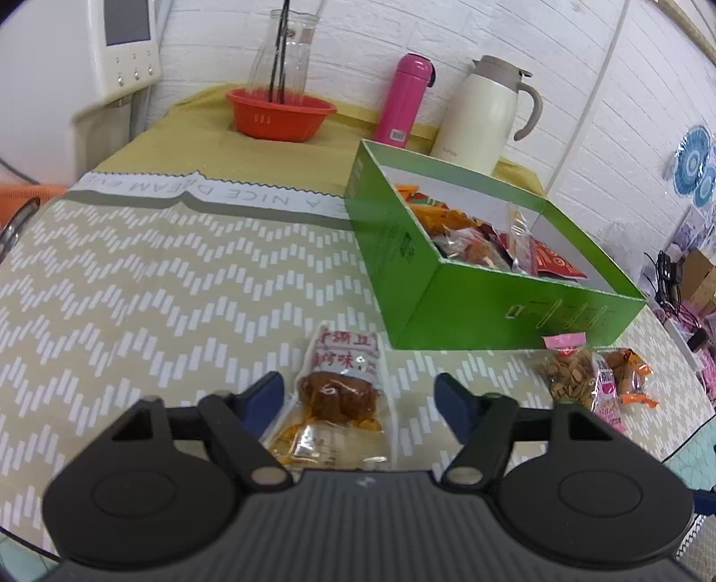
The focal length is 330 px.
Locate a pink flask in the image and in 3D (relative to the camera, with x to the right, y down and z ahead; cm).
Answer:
[402,104], at (6.1, -34.3, 52.1)

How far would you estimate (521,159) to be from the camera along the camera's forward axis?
27.62 inches

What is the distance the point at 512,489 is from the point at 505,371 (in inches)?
7.11

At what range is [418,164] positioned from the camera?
33.6 centimetres

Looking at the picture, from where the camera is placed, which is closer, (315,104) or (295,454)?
(295,454)

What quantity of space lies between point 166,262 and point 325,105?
1.416 ft

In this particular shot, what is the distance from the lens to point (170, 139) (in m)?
0.36

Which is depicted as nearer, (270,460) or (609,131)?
(270,460)

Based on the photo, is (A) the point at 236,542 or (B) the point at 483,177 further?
(B) the point at 483,177

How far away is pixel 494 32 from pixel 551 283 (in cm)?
62.9

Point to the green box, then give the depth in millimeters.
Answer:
(447, 286), 174 millimeters

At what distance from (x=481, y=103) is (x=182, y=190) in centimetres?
51.6

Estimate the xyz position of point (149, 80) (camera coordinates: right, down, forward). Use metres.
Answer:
(-0.381, -0.378, 0.391)

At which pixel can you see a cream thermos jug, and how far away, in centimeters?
(485, 117), 51.7 centimeters

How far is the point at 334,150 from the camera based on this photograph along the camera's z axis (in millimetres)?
468

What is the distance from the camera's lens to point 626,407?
0.746 ft

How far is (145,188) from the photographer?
256 mm

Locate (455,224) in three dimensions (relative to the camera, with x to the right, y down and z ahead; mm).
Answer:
(78, -66, 288)

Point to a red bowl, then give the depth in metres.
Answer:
(280, 112), 0.404 metres

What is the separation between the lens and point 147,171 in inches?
11.06

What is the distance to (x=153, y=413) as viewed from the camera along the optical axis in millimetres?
73
